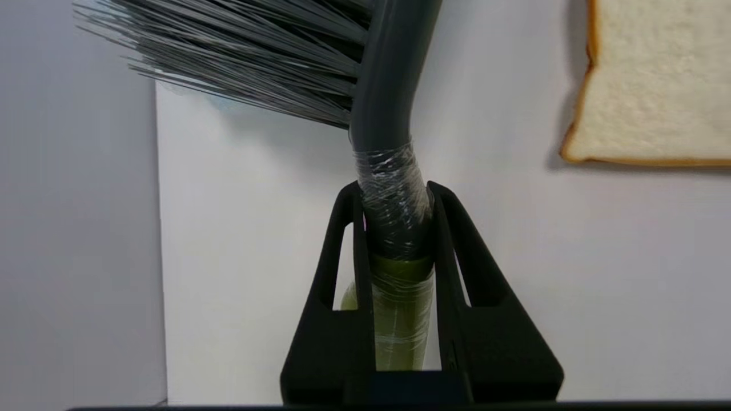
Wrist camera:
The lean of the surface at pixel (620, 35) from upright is 85 degrees.
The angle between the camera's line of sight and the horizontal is 59 degrees.
